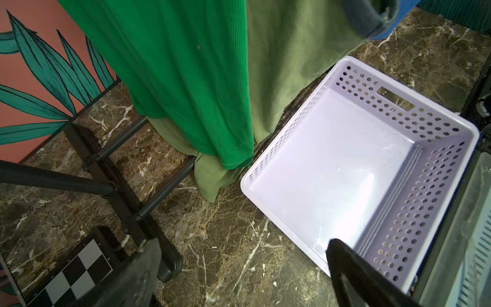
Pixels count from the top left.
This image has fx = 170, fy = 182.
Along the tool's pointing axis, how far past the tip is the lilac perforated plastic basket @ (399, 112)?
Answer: 285 mm
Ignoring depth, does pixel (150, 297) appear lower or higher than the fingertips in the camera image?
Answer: lower
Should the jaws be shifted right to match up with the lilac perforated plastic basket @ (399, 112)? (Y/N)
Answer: Y
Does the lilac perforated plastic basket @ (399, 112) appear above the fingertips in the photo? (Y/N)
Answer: Y
